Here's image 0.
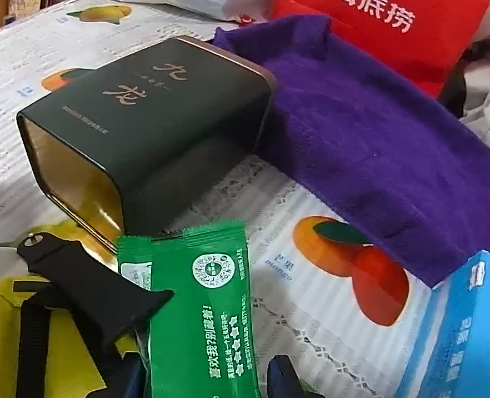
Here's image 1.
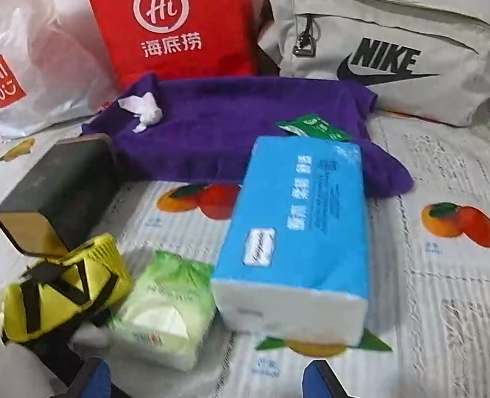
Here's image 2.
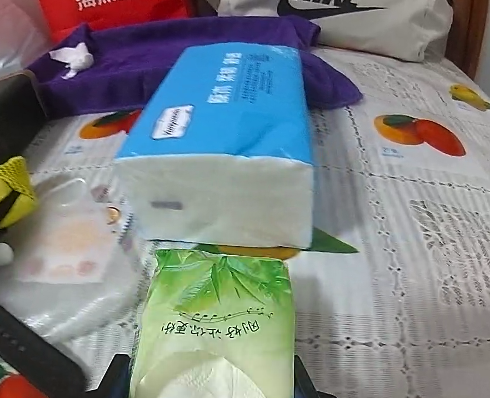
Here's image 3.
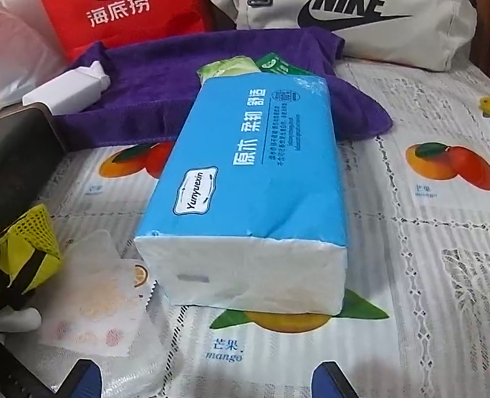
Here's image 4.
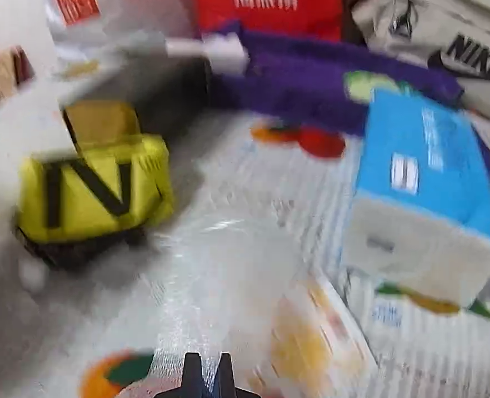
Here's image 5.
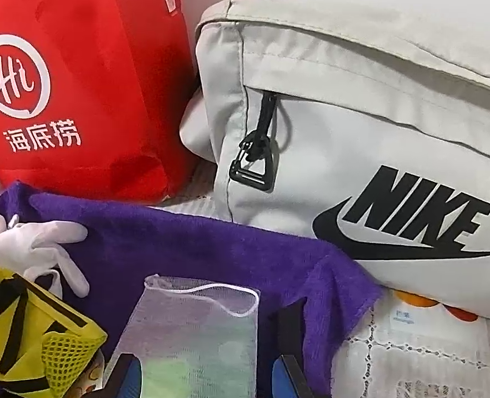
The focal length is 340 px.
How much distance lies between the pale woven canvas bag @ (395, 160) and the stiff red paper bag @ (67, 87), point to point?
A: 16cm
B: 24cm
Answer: B: 24cm
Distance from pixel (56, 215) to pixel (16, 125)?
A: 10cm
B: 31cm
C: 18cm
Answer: A: 10cm
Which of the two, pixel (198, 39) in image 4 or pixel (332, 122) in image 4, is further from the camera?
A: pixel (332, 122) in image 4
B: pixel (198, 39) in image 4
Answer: B: pixel (198, 39) in image 4
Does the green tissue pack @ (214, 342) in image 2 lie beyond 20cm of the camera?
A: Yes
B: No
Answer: B: No
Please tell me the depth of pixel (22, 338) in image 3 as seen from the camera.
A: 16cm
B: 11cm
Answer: A: 16cm
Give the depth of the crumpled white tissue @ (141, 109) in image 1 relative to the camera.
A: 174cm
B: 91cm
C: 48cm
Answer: C: 48cm
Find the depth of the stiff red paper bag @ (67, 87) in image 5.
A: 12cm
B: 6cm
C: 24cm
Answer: C: 24cm
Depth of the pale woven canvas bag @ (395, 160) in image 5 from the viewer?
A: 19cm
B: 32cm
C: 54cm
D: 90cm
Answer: A: 19cm
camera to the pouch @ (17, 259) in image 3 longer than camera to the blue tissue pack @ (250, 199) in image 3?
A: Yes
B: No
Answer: A: Yes
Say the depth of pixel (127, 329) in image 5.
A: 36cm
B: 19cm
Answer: B: 19cm
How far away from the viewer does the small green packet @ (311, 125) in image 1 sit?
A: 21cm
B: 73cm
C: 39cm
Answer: C: 39cm
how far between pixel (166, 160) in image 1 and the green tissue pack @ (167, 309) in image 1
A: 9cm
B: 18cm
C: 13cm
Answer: B: 18cm
